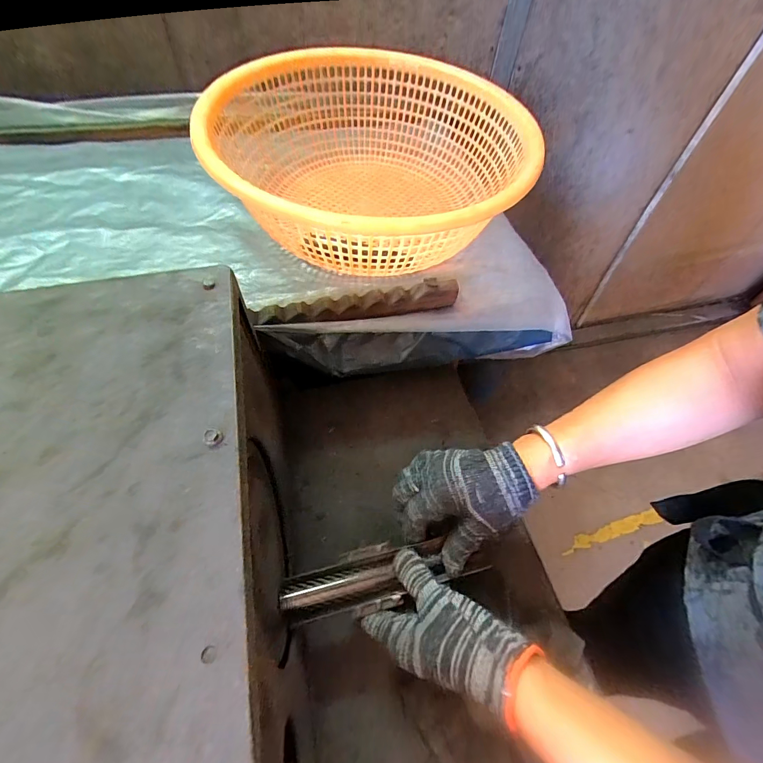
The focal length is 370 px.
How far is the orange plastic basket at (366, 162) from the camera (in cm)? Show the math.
Endpoints: (192, 151), (544, 151)
Actual size: about 47.0 cm
Size in pixels = 544 - 192 = 352 px
Depth = focal length * actual size / size in pixels = 370 * 47.0 / 352 = 49.4 cm
